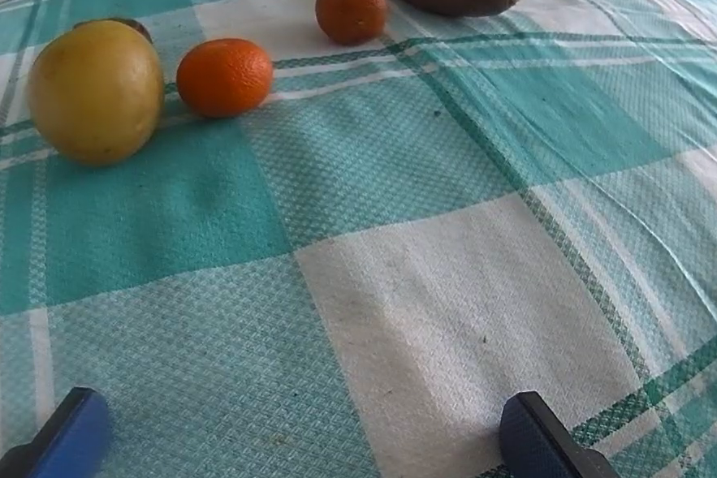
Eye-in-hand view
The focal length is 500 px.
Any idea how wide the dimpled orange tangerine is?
1.4in
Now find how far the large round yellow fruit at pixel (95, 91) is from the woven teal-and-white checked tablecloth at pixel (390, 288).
4.1in
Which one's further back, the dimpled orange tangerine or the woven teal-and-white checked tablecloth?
the dimpled orange tangerine
